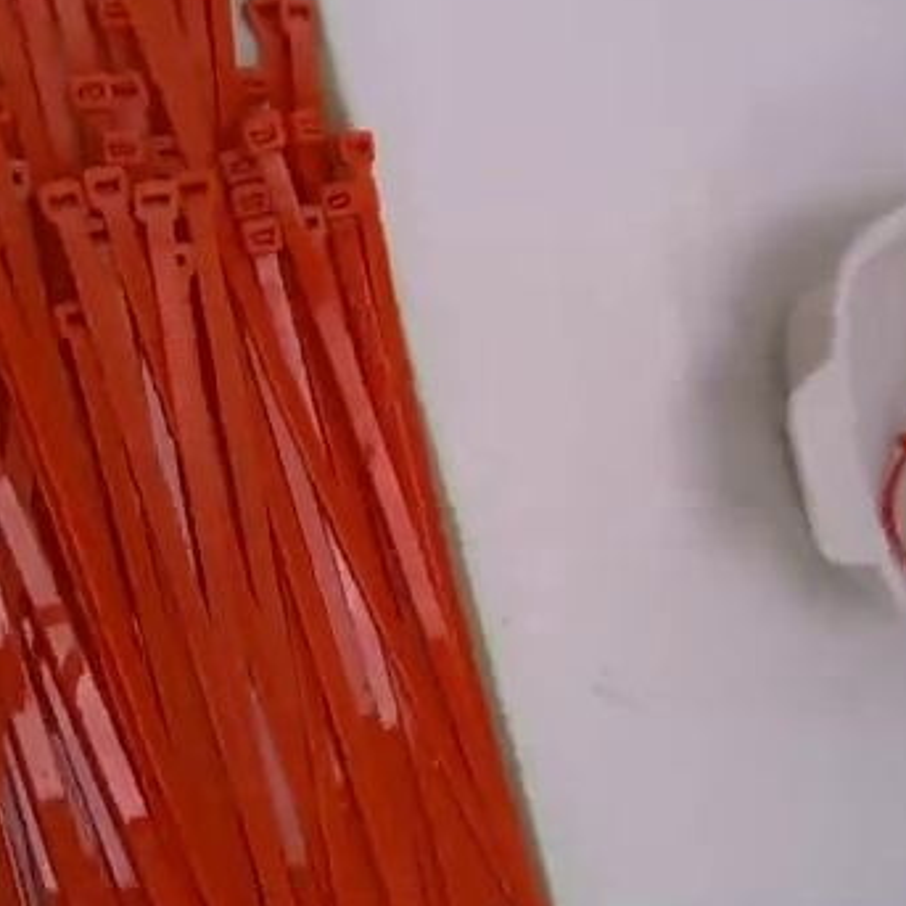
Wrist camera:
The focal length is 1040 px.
1. Is the white bowl at [836, 423] inside 40 centimeters of the manipulator's finger tips? Format: JSON
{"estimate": true}
